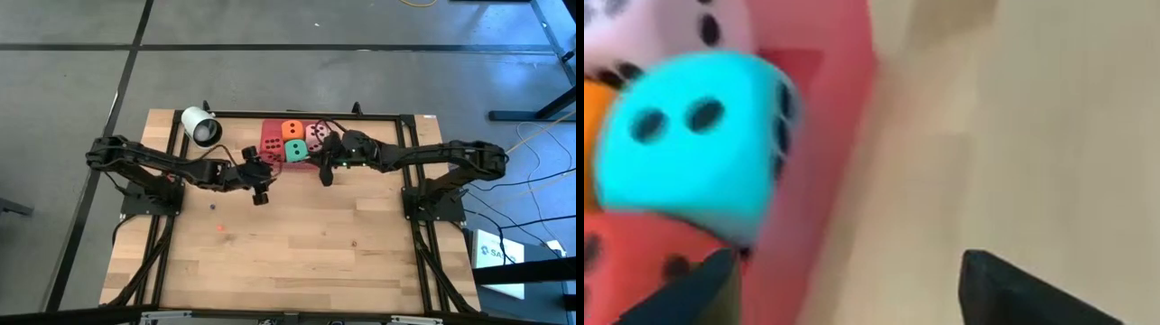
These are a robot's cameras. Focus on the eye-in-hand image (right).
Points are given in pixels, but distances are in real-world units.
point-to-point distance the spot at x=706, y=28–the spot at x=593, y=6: 2.5 inches.
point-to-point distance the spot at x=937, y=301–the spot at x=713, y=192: 4.4 inches.
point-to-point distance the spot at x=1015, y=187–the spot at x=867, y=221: 2.8 inches.
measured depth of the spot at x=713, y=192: 8.4 inches.
